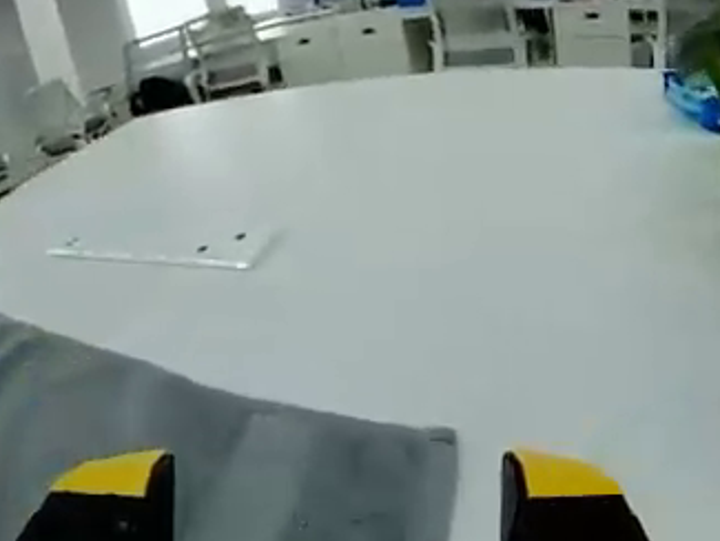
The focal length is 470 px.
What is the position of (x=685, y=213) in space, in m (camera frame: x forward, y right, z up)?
(0.292, 0.248, 0.039)

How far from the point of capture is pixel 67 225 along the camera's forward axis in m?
0.502

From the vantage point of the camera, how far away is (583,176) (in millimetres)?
369

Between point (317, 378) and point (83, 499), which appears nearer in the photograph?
point (83, 499)

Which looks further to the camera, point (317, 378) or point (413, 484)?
point (317, 378)

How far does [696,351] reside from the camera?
0.194m

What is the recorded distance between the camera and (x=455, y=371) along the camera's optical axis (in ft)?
0.736

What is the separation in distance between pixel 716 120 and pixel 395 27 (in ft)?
7.273

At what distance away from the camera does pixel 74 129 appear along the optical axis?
9.396 ft

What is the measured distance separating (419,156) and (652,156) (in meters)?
0.238

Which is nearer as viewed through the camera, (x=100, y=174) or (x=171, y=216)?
(x=171, y=216)

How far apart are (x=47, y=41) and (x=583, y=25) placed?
4349 mm

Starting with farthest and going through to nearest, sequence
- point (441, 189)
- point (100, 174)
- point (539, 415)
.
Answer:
point (100, 174)
point (441, 189)
point (539, 415)

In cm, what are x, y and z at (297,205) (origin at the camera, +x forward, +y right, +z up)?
(41.6, -5.5, 5.9)

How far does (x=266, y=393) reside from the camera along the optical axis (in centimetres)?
23.2

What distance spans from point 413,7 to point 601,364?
3.218 meters

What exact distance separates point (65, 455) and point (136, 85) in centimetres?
295.3

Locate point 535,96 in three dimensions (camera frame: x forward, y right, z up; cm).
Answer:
(58.1, 24.3, 23.4)

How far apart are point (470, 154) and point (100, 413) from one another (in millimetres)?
390

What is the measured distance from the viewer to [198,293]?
0.322 metres

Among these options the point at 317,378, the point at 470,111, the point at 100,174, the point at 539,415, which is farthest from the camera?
the point at 100,174

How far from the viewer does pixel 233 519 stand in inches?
6.74

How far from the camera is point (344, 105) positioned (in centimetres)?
69.3
